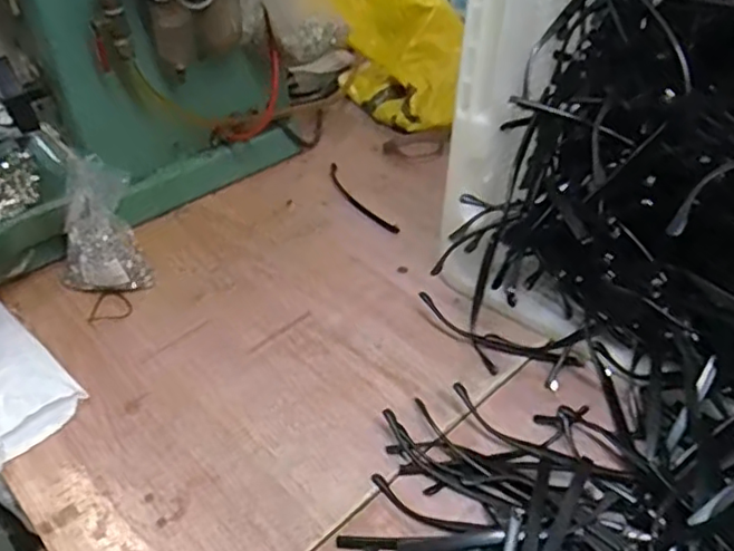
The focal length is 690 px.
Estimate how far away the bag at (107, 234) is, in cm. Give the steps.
Edges: (94, 156), (93, 291)
Actual size ≈ 11.6 cm
Apparent size = √((94 − 93)² + (291 − 156)²) = 135 px
Distance from the camera = focal length × actual size ÷ apparent size = 690 × 11.6 ÷ 135 = 59.3 cm
